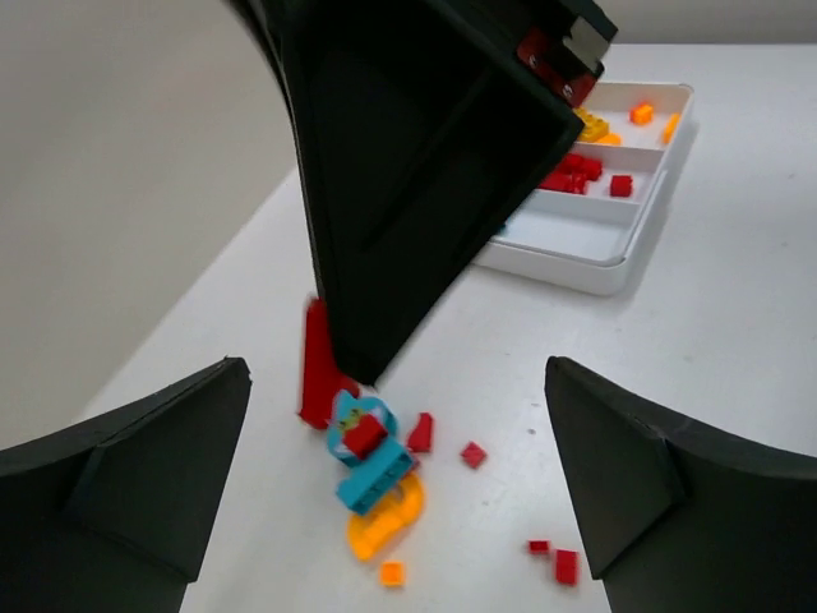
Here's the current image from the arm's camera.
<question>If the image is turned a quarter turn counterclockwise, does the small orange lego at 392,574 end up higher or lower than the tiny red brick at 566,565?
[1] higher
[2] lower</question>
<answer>2</answer>
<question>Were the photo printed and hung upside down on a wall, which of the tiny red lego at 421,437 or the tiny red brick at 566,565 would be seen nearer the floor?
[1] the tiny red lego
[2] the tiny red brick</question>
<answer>1</answer>
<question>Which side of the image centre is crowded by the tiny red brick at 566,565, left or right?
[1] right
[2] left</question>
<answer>1</answer>
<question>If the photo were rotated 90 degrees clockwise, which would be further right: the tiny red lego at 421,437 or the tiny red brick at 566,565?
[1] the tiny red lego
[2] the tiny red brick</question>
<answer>1</answer>
